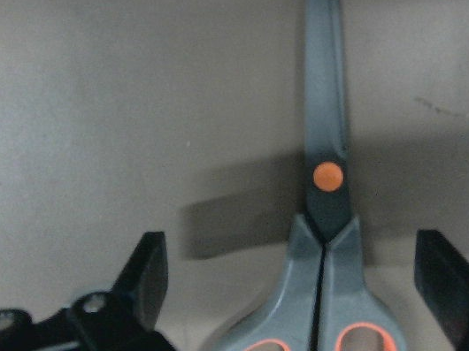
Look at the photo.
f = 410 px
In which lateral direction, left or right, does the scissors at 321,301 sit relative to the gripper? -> right
